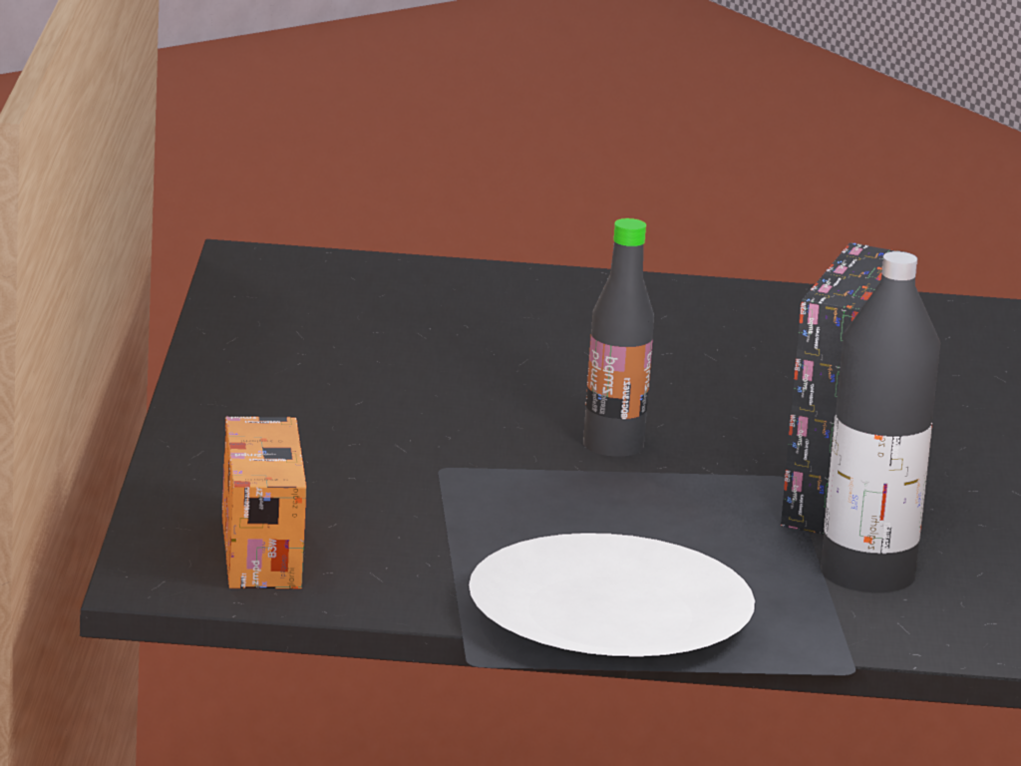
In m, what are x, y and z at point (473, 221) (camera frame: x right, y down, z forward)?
(-0.060, -0.257, 6.663)

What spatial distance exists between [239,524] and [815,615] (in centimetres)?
52.5

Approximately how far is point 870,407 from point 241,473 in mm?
568

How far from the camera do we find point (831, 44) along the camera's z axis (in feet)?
24.998

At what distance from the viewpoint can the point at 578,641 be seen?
3676mm

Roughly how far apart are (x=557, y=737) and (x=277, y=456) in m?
1.311

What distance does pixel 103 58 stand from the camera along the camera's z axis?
4.041m

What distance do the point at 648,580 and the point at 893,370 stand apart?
0.974 ft

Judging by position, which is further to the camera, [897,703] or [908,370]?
[897,703]

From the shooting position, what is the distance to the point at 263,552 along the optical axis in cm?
373.4

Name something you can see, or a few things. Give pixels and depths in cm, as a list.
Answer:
- box (263, 503): 371.5 cm

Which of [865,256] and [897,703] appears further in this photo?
[897,703]

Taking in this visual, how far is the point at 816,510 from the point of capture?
12.885 feet

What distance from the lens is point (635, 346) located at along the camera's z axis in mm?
4038

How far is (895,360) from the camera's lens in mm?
3733

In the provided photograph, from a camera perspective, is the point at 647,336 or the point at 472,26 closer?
the point at 647,336

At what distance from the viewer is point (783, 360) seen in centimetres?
434.1

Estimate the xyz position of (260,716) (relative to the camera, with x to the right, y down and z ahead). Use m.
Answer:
(-0.300, 0.401, 5.009)
